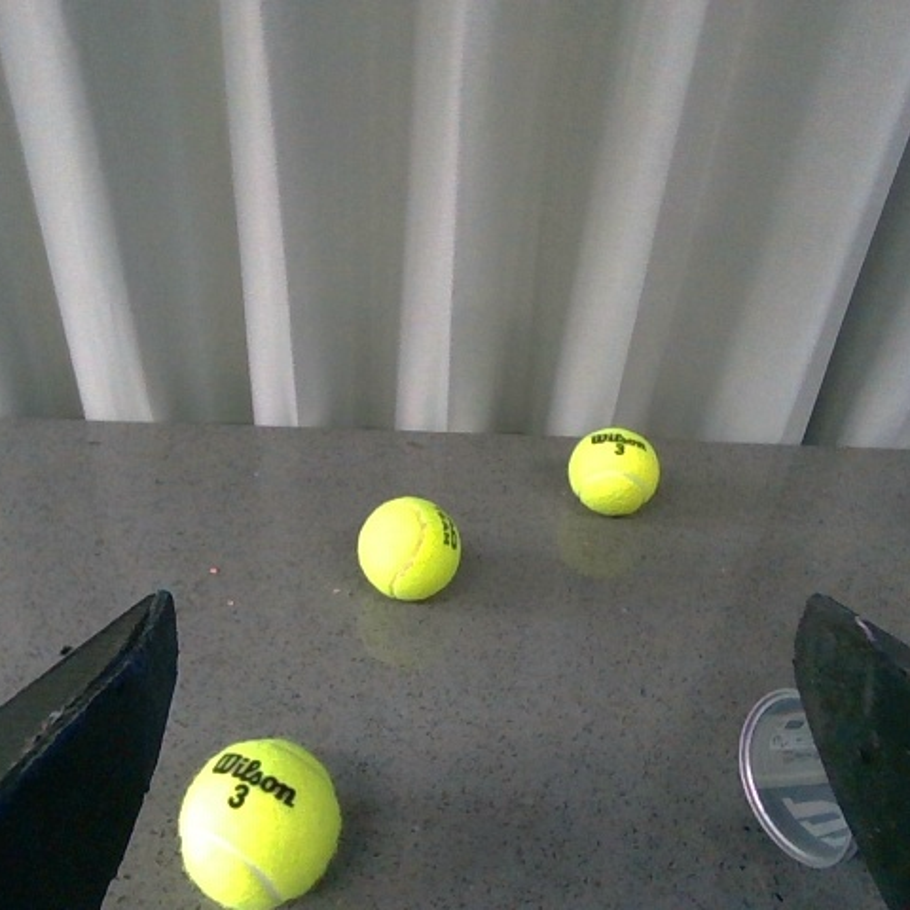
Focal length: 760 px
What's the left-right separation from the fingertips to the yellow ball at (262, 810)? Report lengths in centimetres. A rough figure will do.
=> left: 7 cm
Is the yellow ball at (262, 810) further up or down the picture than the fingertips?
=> down
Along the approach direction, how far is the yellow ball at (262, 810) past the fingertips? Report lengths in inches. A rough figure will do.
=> 5 in
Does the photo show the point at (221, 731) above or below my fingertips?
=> below
